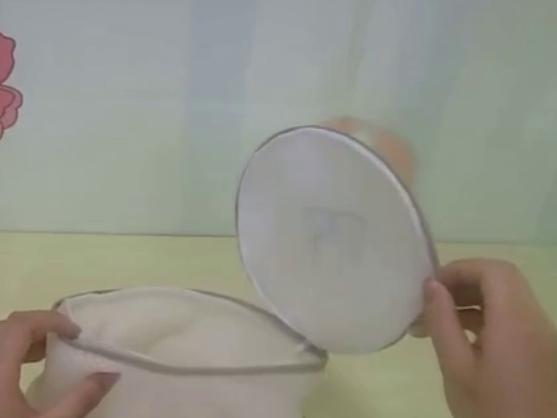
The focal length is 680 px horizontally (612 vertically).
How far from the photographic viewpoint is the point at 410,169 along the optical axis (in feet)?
2.268

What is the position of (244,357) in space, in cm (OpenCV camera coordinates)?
(-2.5, 11.2, 47.5)

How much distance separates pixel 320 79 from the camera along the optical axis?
61.9cm

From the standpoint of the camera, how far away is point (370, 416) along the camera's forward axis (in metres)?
0.542

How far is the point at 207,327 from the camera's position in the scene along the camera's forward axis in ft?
1.638

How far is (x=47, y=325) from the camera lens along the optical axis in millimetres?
386

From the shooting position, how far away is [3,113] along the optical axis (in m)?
0.582

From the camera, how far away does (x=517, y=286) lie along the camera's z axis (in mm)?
385

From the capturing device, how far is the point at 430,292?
16.06 inches

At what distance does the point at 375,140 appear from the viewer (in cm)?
66.5
